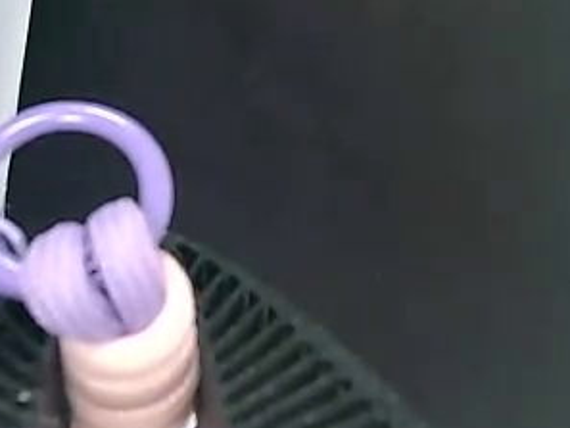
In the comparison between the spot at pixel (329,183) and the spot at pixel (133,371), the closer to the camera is the spot at pixel (133,371).
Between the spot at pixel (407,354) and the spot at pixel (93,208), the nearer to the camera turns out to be the spot at pixel (93,208).
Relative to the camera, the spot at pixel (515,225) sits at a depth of 37.7 cm.
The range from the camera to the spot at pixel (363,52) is 34.0 cm.
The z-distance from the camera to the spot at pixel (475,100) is 36.3 cm.
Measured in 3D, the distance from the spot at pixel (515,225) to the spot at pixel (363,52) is 10.0 cm.
